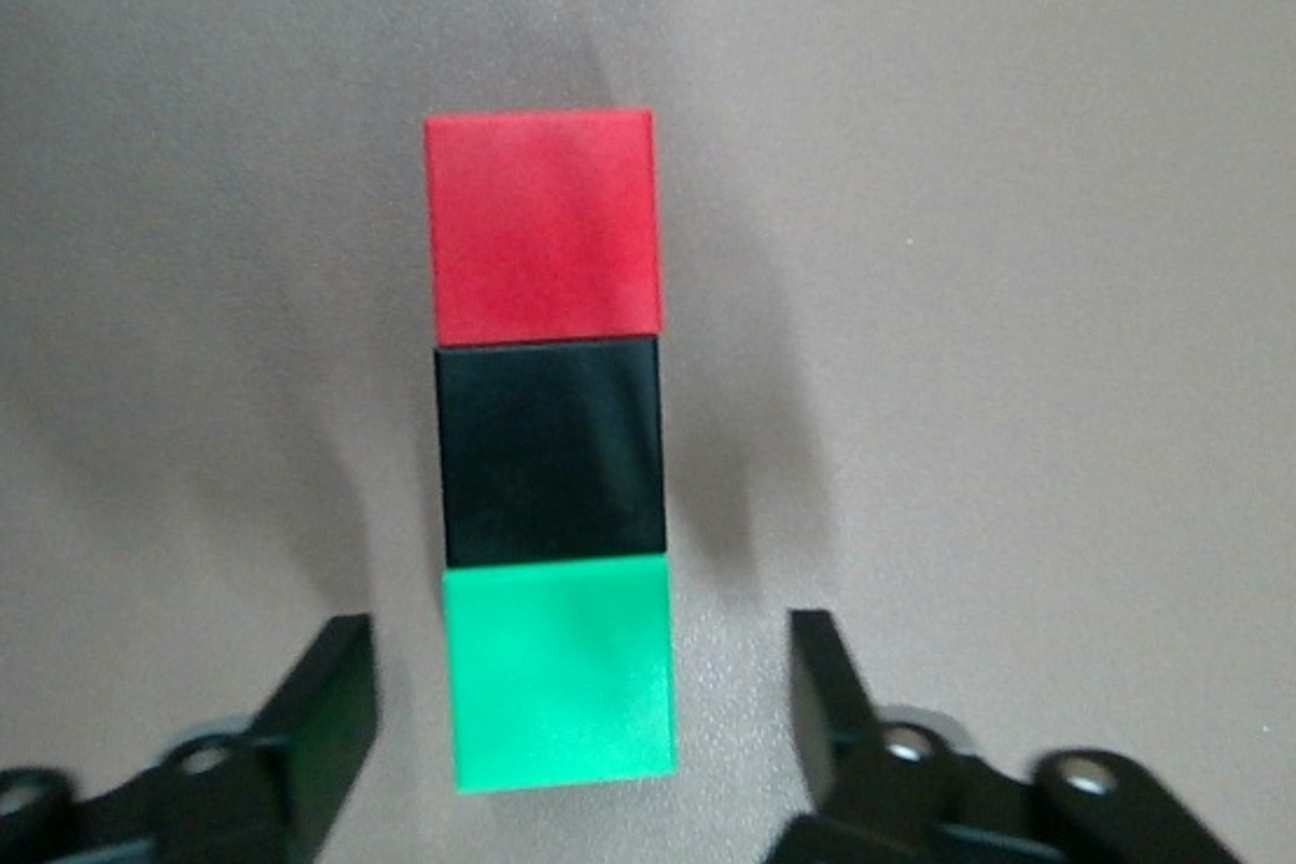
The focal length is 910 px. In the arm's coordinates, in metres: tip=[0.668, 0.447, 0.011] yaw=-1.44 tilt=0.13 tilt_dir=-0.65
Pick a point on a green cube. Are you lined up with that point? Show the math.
Green cube: at (559, 648)
Where the gripper would land: (581, 643)
Offset right in the picture: about -0.004 m
Offset up in the picture: about 0.010 m
Picture right, in the arm's axes = (cos(yaw), sin(yaw)) = (cos(-1.44), sin(-1.44)) = (0.130, -0.991)
Picture up, in the arm's axes = (-sin(yaw), cos(yaw)) = (0.991, 0.130)
Move = offset right * picture right + offset up * picture up = -0.004 * (0.130, -0.991) + 0.010 * (0.991, 0.130) = (0.009, 0.005) m
New position = tip + move = (0.668, 0.447) + (0.009, 0.005) = (0.677, 0.452) m
Distance to move = sqrt(0.009^2 + 0.005^2) = 0.010 m
Lined up (within 0.02 m)? 0.010 < 0.02, so yes
